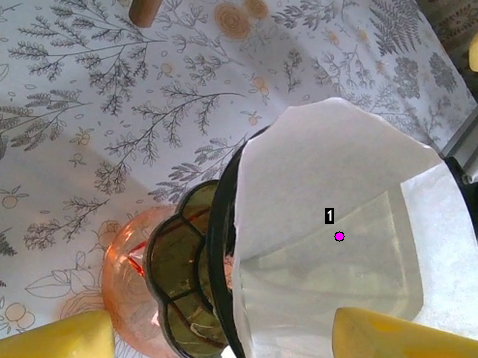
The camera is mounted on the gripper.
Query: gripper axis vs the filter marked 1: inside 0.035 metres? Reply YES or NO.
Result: NO
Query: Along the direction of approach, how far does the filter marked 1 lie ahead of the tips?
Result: 0.07 metres
